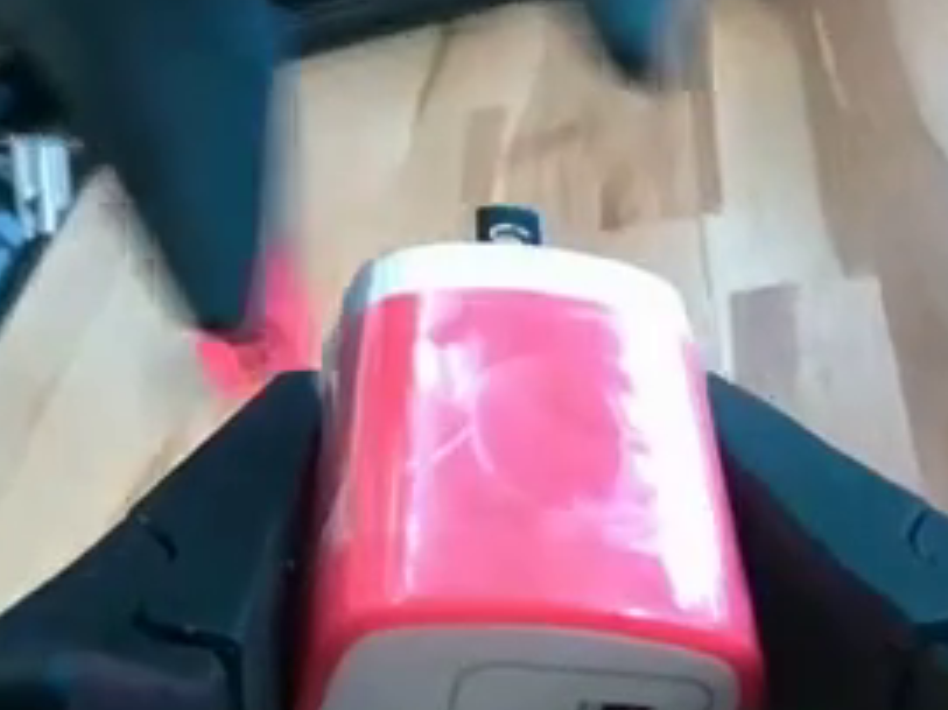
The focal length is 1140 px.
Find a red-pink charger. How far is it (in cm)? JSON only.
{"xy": [529, 641], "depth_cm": 6.8}
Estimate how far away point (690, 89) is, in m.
0.450
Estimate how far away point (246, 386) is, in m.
0.406
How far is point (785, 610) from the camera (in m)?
0.074
